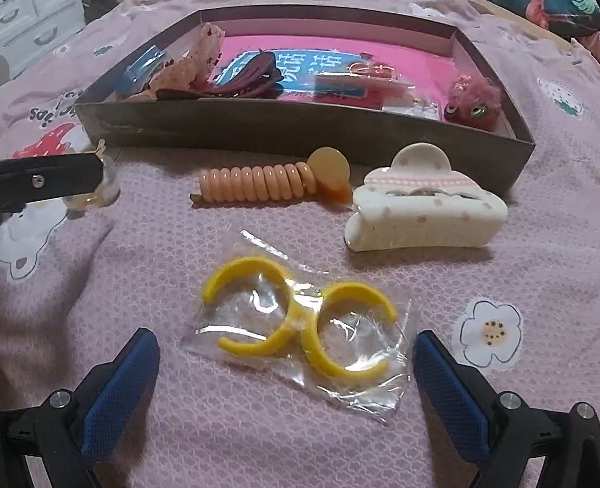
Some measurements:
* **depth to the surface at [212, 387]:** 0.101 m
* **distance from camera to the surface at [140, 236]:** 0.142 m
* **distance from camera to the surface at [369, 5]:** 0.354 m
